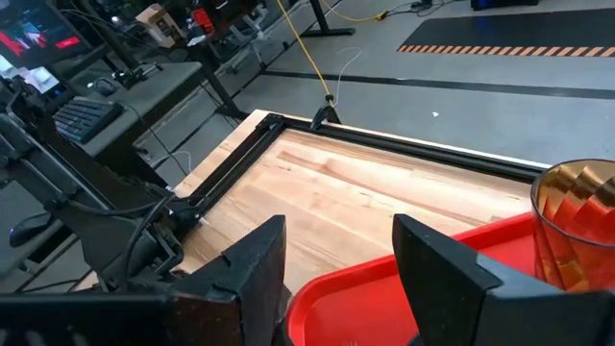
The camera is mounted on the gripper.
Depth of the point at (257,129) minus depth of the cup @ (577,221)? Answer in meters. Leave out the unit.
0.543
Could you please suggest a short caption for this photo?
Robot gripper over a wooden tabletop
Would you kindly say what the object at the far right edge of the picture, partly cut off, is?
It is a see-through amber cup.
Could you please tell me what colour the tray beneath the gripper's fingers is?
Red
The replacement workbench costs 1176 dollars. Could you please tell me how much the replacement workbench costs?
The replacement workbench costs 1176 dollars.
